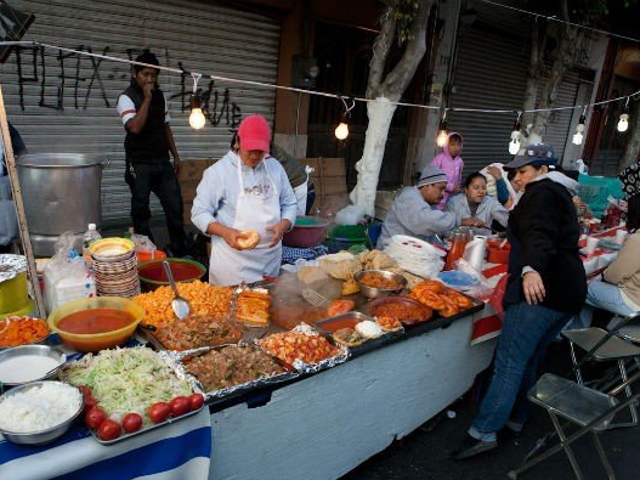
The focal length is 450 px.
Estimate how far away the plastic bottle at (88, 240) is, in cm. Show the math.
Edges: (92, 223), (88, 266)
Physical span across the line of sight: about 32.1 cm
Span in pixels = sqrt((92 - 88)^2 + (266 - 223)^2) = 43 px
Depth = focal length * physical span / span in pixels = 450 * 32.1 / 43 = 335.9 cm
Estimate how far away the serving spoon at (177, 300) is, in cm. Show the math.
Edges: (163, 261), (188, 316)
Physical span across the line of sight: about 38.1 cm
Span in pixels = sqrt((188 - 163)^2 + (316 - 261)^2) = 60 px
Depth = focal length * physical span / span in pixels = 450 * 38.1 / 60 = 285.8 cm
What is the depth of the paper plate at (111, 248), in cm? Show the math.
Edges: (88, 251), (135, 245)
Physical span across the line of sight: about 29.3 cm
Span in pixels = sqrt((135 - 88)^2 + (251 - 245)^2) = 47 px
Depth = focal length * physical span / span in pixels = 450 * 29.3 / 47 = 280.5 cm
